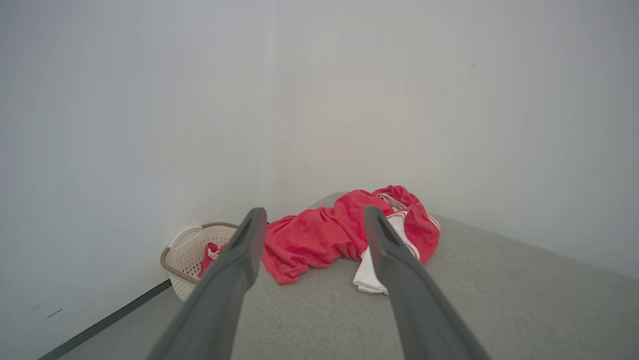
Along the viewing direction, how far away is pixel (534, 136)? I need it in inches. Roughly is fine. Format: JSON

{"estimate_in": 21}

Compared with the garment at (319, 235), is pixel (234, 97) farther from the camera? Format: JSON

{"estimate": true}

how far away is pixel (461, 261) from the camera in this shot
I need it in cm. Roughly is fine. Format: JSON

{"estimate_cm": 37}

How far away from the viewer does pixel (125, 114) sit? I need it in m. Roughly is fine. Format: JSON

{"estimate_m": 0.50}

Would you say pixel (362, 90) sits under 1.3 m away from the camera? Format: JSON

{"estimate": true}

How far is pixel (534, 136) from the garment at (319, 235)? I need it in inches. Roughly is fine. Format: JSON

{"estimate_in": 22}

